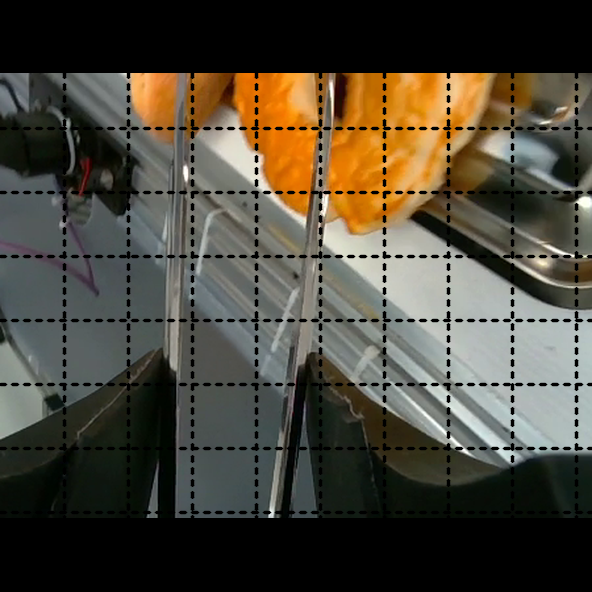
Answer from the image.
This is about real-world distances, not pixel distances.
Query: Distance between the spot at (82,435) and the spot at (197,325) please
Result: That's roughly 0.40 m.
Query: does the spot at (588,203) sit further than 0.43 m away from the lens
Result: No
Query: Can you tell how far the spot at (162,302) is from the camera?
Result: 0.50 m from the camera.
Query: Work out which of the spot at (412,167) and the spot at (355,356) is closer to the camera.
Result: It looks like the spot at (412,167) is nearer.
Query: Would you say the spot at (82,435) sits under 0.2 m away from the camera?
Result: Yes
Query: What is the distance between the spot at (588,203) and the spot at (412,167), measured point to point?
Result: Around 0.08 m.
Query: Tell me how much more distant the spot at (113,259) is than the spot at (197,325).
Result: Approximately 0.08 m.
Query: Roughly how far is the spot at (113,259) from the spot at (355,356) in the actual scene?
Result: They're about 0.32 m apart.
